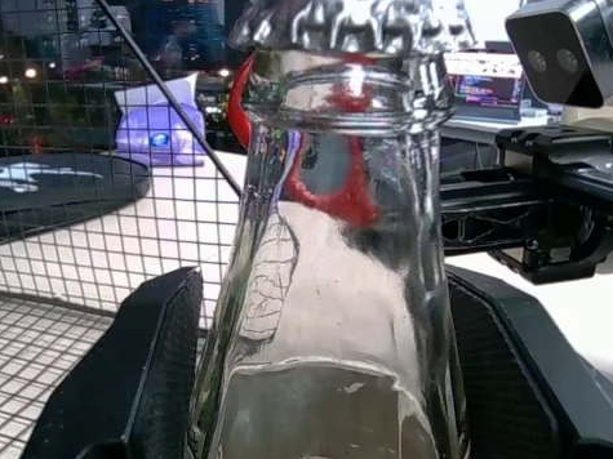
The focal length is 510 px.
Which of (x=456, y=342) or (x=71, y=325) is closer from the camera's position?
(x=456, y=342)

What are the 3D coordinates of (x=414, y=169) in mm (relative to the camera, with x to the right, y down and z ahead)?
(16, -9, 79)

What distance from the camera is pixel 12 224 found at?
0.419 m

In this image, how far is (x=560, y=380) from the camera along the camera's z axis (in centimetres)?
6.6

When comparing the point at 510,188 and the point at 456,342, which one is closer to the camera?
the point at 456,342

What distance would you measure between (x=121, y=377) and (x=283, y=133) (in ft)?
0.139

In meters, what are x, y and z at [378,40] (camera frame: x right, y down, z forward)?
(0.010, -0.025, 0.070)

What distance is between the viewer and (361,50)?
0.071m

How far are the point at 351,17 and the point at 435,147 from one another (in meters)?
0.024

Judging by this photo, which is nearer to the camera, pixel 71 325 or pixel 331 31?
pixel 331 31

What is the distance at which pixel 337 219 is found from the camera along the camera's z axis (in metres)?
0.079

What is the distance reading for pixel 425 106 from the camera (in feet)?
0.249

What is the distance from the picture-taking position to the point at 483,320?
0.266 ft

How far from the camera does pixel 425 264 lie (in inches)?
3.04

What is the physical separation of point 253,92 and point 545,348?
0.186ft

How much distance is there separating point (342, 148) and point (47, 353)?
26.8 centimetres

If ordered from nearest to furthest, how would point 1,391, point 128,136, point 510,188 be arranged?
1. point 510,188
2. point 1,391
3. point 128,136

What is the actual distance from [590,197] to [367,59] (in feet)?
0.453

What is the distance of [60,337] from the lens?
295mm

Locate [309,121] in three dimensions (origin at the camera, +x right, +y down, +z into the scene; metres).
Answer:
(0.000, -0.016, 0.076)

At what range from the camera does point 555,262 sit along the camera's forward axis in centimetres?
19.5

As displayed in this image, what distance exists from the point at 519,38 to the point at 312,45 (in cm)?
15.6

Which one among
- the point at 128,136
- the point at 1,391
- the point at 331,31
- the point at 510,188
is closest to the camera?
the point at 331,31
